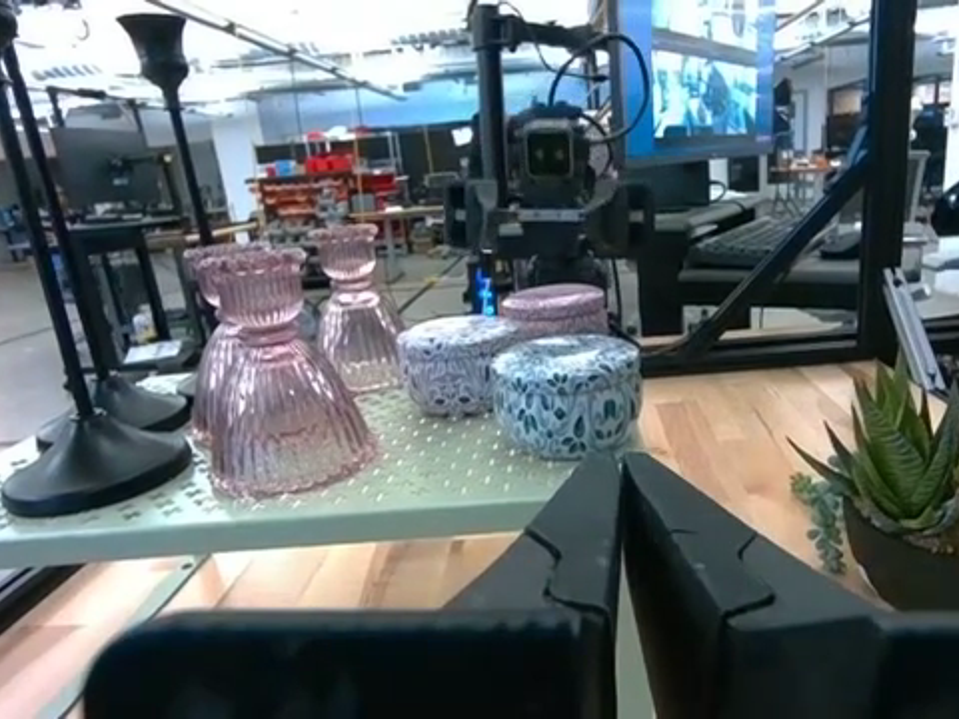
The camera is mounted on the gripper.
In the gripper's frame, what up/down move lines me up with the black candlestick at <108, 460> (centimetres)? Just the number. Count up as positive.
-7.9

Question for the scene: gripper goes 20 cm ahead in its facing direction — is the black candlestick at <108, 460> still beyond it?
no

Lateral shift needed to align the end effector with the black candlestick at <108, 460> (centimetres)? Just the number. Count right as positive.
-20.9

